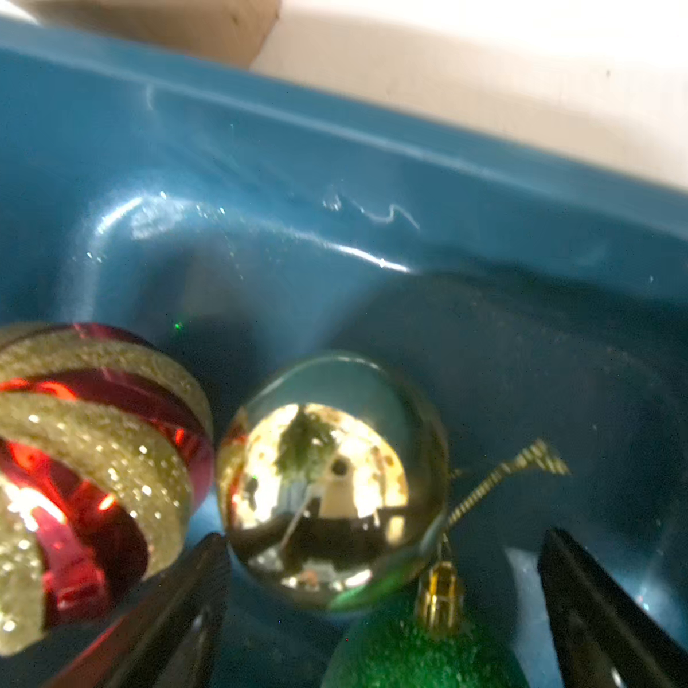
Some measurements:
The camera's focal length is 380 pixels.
Q1. my fingertips and the gold bauble at pixel <332, 481>, less than 1.6 centimetres apart? (yes/no)
A1. no

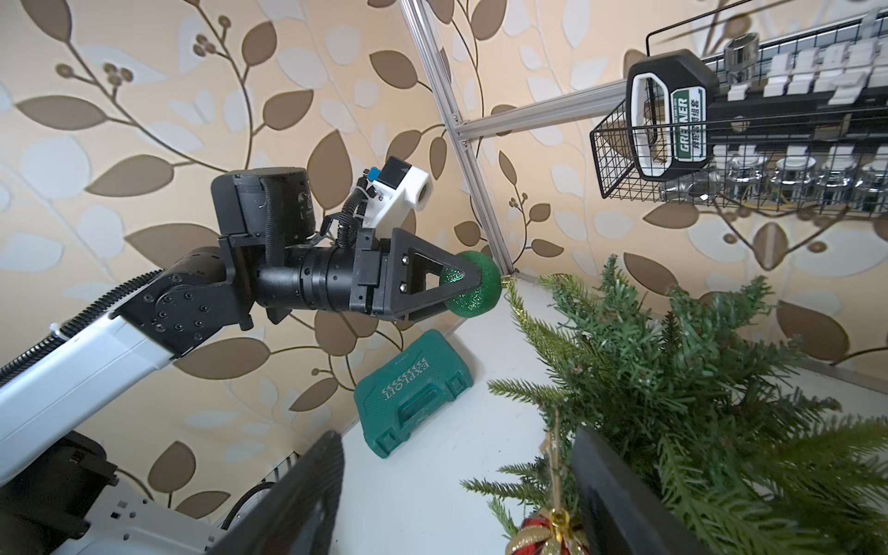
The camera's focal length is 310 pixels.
Q2. my fingertips and the green glitter ornament at pixel <474, 291>, less than 25 centimetres apart? (yes/no)
A2. yes

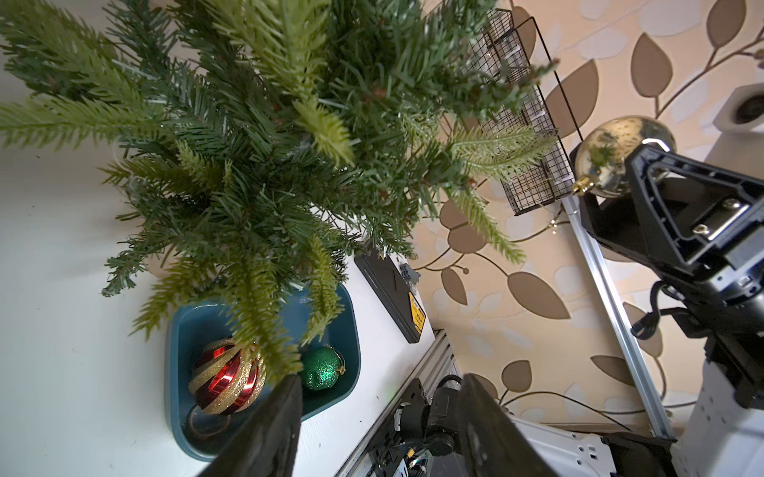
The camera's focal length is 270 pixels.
Q3. my fingertips and the shiny gold ornament, less than 19 centimetres apart? (yes/no)
A3. no

